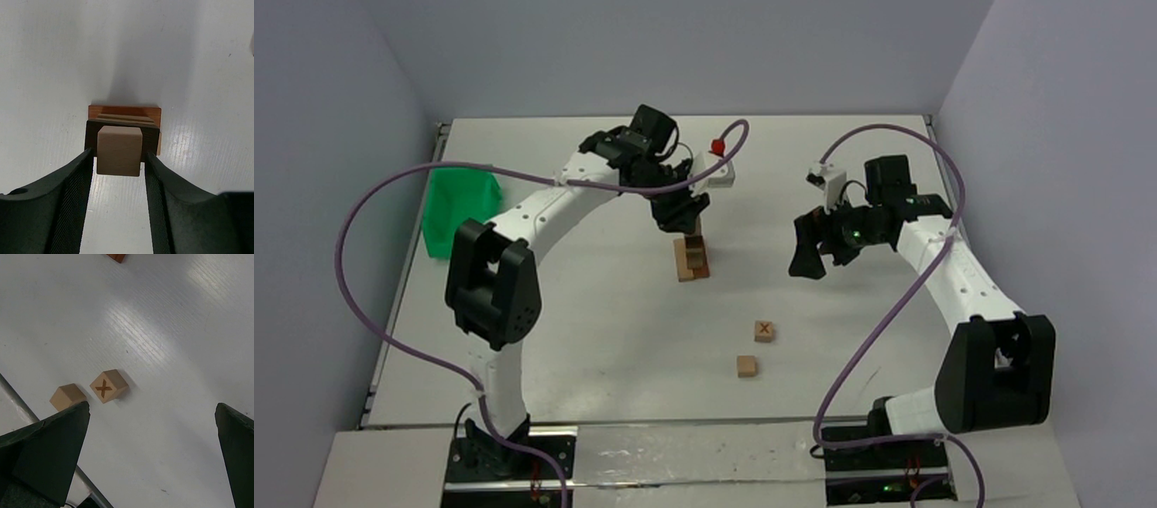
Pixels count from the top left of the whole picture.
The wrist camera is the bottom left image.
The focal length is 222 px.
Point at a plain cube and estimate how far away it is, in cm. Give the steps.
Position in the image: (68, 397)
Opposite edges: (51, 403), (80, 390)
Apparent size = √((80 - 51)² + (403 - 390)²) = 32 px
Real size ≈ 4.3 cm
Depth = focal length · real size / apparent size = 222 · 4.3 / 32 = 29.8 cm
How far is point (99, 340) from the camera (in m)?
0.300
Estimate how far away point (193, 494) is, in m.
0.288
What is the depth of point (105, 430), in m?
0.320
